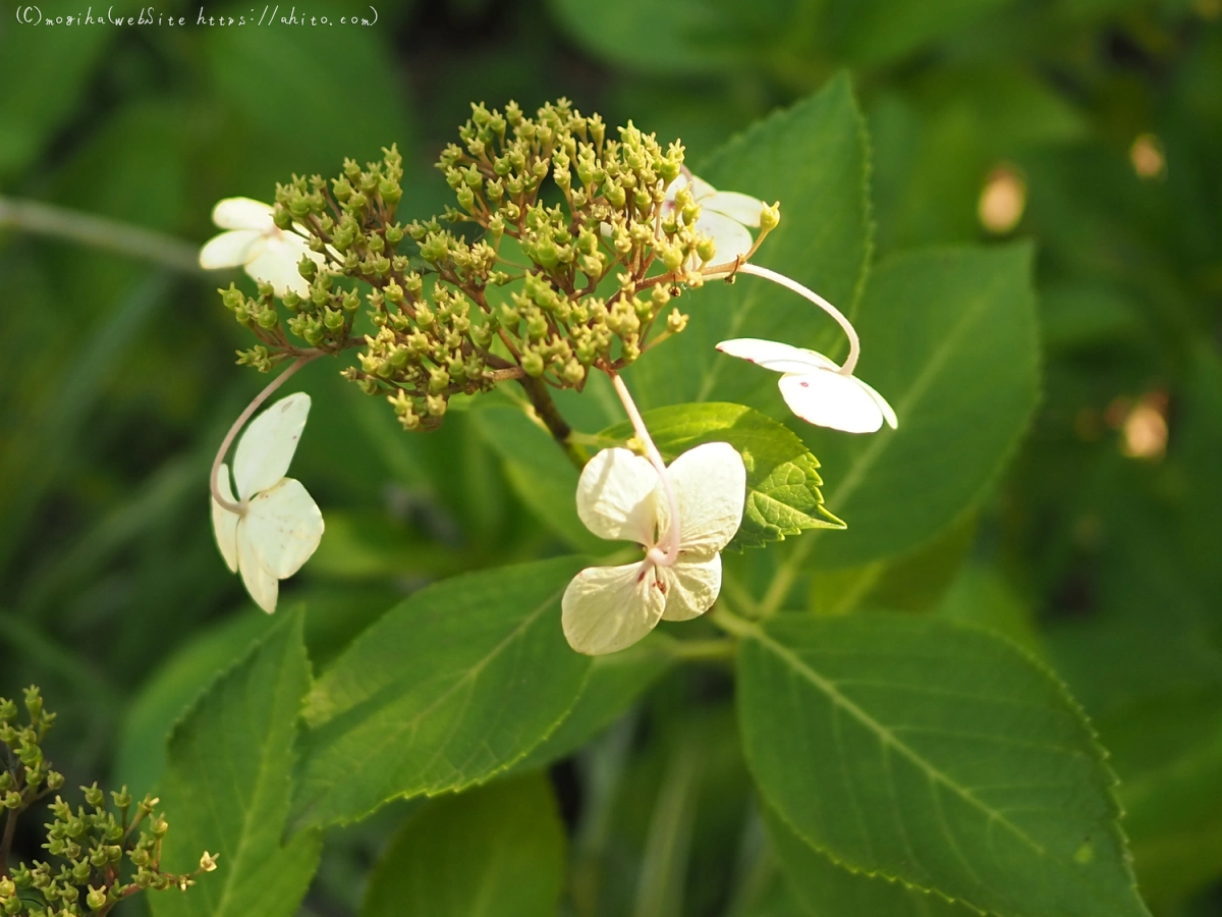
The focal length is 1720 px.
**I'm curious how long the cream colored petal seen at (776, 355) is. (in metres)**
~0.018 m.

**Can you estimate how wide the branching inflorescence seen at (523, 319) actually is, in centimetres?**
~10.6 cm.

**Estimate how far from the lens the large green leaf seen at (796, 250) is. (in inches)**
~12.0 in.

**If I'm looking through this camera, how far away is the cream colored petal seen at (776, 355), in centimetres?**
~25.5 cm.

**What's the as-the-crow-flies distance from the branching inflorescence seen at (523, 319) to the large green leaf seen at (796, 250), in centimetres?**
~5.9 cm.

